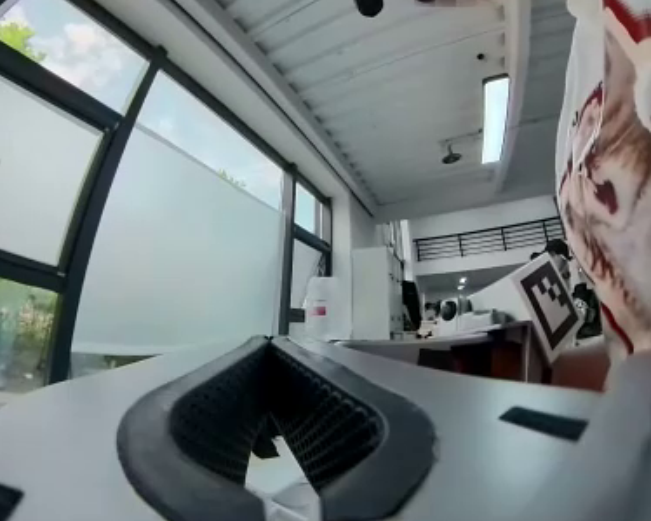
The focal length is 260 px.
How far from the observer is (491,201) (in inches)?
151.90

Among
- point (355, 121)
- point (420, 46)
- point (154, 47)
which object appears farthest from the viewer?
point (355, 121)

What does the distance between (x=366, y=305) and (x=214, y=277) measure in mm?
1865

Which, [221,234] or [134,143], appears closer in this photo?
[134,143]

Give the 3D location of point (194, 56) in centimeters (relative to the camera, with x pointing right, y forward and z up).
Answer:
(-85.2, 129.2, 137.9)

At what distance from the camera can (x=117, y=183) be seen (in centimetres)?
107.2

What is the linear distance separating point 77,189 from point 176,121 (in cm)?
87.8

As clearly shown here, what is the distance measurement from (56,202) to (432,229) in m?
6.282

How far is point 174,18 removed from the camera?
97.8cm

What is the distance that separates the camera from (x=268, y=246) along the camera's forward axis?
2.382 metres

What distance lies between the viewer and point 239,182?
203.4cm

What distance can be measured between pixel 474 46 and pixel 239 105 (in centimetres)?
207.3

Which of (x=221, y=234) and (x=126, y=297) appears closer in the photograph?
(x=126, y=297)

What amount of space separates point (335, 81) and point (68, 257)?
2.381 metres

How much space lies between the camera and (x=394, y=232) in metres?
5.585

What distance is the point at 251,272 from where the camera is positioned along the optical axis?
2.131 metres

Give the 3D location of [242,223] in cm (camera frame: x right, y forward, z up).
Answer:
(-67.1, 206.2, 28.9)

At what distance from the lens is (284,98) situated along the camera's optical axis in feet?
6.364

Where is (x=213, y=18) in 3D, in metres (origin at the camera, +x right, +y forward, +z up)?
(-0.650, 1.119, 1.527)

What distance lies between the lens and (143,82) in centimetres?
106.9

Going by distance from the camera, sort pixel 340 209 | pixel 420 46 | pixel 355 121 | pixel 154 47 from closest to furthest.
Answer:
pixel 154 47 → pixel 420 46 → pixel 355 121 → pixel 340 209

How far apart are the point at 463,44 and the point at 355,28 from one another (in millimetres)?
935

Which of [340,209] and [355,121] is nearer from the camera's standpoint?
[355,121]
